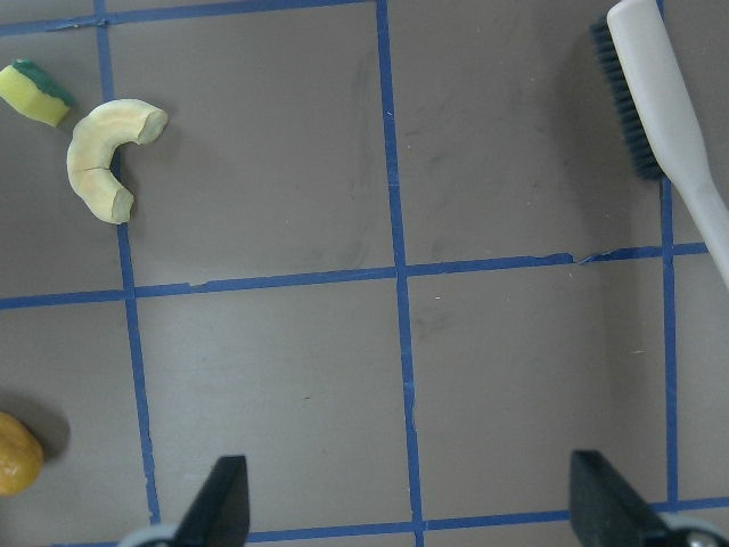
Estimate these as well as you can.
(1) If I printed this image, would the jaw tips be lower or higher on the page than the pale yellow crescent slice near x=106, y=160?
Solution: Lower.
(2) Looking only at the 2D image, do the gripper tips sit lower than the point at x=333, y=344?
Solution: Yes.
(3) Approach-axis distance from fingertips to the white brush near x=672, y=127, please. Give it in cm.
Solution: 26.3 cm.
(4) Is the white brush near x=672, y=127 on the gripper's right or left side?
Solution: Right.
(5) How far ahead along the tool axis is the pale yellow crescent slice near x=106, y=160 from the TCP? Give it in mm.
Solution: 301 mm.
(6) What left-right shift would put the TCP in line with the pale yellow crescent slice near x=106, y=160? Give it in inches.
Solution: 9.2 in to the left.
